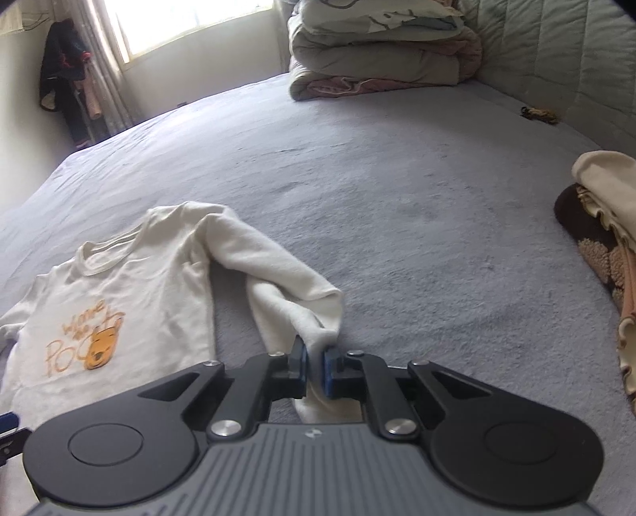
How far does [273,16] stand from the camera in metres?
1.710

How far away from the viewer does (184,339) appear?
208mm

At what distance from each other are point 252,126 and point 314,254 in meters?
0.483

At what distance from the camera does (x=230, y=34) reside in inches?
70.23

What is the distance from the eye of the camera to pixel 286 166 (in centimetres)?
41.5

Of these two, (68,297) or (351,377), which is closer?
(351,377)

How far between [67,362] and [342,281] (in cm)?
29.7

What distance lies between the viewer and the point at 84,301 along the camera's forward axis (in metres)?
0.281

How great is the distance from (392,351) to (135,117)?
2768 millimetres

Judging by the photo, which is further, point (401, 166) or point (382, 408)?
point (401, 166)

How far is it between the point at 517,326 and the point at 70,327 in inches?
17.37

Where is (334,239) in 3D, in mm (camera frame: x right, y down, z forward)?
(15, -17, 277)

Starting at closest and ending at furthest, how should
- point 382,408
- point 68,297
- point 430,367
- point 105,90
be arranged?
1. point 382,408
2. point 430,367
3. point 68,297
4. point 105,90

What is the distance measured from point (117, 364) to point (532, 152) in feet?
1.867

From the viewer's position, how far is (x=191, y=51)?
1.814m

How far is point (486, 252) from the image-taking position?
0.227 metres

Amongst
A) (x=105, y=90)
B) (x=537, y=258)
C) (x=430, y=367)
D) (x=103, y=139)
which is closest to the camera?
(x=430, y=367)

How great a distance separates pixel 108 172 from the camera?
0.704 metres

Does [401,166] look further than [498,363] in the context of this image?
Yes

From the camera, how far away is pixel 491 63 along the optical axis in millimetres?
585

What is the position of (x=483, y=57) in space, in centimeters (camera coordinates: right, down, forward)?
(47.6, -58.4, 60.8)

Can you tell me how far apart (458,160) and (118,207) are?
0.580m

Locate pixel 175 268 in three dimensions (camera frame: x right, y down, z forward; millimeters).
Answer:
(-135, 9, 259)
